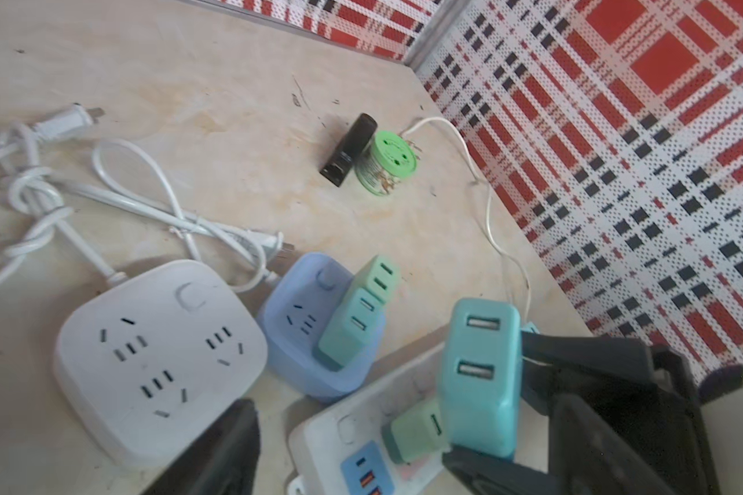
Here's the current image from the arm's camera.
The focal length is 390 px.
Seen from the wrist camera, the white socket block at pixel (160, 354) is offset from the fingertips by 5.8 inches to the left.
In the gripper's forward direction, the gap from the tips to the white socket block at pixel (160, 354) measures 4.4 inches.
The lateral offset of the lilac socket block at pixel (287, 294) from the gripper fingertips is 3.7 inches to the left.
